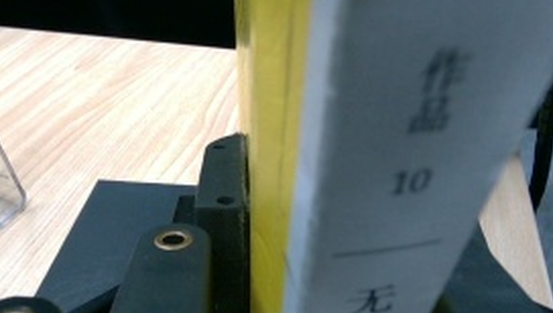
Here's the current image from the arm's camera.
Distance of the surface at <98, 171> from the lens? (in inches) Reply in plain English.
Seen from the camera, the surface at <98, 171> lies at a depth of 12.6in.

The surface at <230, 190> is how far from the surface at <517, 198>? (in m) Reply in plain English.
From the surface at <517, 198> to the surface at <230, 190> it is 0.272m.

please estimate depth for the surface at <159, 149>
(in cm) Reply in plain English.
The estimated depth of the surface at <159, 149> from the camera is 34.4cm.

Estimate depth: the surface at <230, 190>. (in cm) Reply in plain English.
The z-distance from the camera to the surface at <230, 190> is 9.1cm.

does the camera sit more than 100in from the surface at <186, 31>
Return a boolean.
False

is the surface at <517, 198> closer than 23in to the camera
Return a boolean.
True

